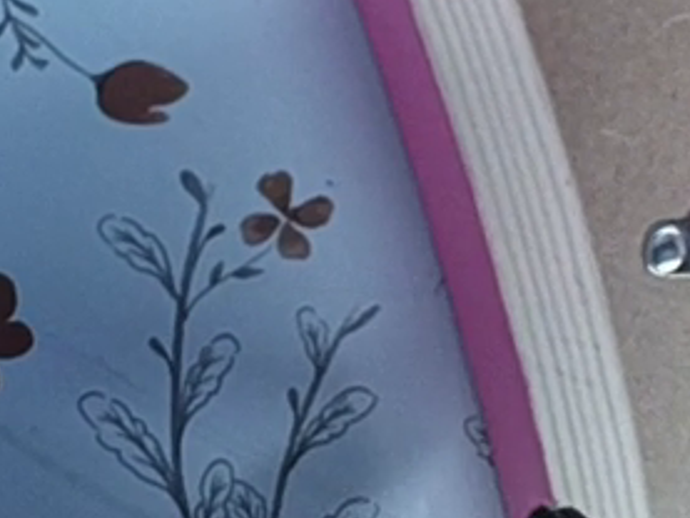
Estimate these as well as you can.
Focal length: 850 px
Q1. Give the 3D distance separating point (663,334) and point (150,389).
A1. approx 7.6 cm

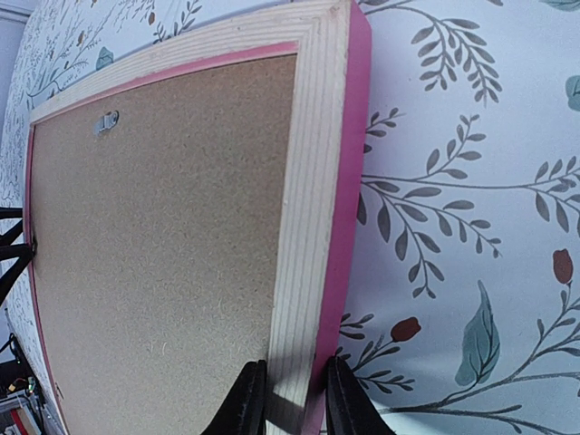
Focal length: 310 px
Q2. Give the 3D distance separating point (99,52) and point (48,367).
A2. approx 34.9 cm

